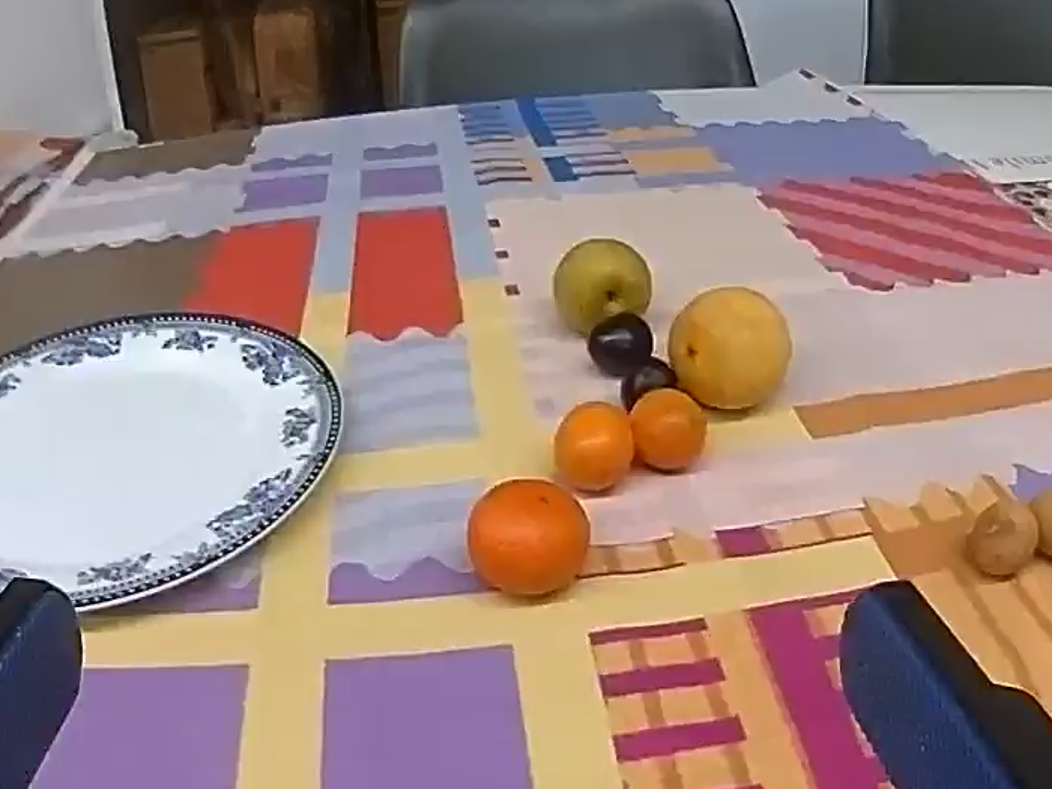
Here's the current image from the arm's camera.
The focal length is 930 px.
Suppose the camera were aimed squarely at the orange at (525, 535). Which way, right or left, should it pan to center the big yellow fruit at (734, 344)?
right

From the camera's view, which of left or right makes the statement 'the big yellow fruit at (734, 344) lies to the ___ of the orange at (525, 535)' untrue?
left

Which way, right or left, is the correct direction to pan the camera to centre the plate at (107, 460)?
left

